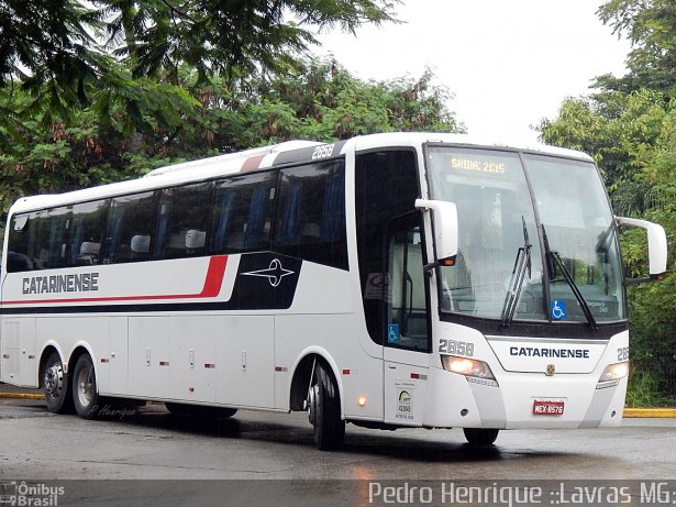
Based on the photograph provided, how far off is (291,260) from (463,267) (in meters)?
2.88

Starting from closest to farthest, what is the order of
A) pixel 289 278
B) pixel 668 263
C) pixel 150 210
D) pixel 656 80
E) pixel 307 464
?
pixel 307 464
pixel 289 278
pixel 150 210
pixel 668 263
pixel 656 80

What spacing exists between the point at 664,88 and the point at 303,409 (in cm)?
3131

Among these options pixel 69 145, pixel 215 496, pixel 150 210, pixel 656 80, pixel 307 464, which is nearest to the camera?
pixel 215 496

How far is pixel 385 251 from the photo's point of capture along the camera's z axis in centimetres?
1359

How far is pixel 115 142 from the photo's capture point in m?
29.3

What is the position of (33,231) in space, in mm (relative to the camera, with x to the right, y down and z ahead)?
(-5251, -379, 21899)

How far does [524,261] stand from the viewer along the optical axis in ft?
42.8

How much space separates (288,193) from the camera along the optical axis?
1549 centimetres

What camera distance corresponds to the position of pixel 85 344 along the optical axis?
65.7ft

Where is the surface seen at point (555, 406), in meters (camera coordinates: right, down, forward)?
(2.21, 1.55, 12.89)

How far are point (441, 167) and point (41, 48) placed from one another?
4.29m

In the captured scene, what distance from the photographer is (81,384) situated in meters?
20.2

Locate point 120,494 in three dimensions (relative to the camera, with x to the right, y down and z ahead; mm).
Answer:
(-1833, 2027, 10693)

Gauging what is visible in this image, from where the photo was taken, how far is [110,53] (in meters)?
11.7

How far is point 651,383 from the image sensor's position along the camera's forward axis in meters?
22.5

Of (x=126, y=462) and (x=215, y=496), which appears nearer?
(x=215, y=496)

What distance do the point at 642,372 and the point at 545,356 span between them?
34.1 ft

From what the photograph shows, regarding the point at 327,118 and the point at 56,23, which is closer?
the point at 56,23

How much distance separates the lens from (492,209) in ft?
43.6

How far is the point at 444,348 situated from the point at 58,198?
35.0ft

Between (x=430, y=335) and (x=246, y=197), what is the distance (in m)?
4.39

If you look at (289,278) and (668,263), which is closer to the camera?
(289,278)
